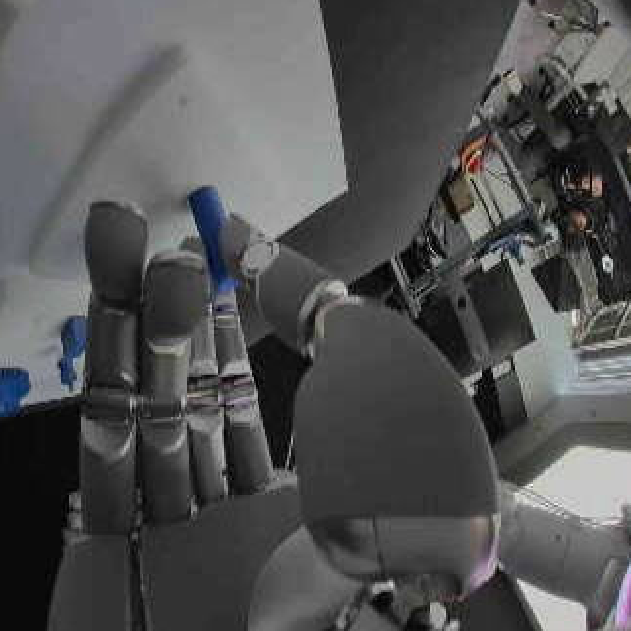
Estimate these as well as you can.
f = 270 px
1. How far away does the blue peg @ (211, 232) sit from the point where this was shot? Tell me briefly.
Estimated at 11.3 cm.
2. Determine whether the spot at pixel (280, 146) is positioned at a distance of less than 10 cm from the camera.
Nope
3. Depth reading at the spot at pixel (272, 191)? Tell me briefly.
Maybe 16.0 cm.
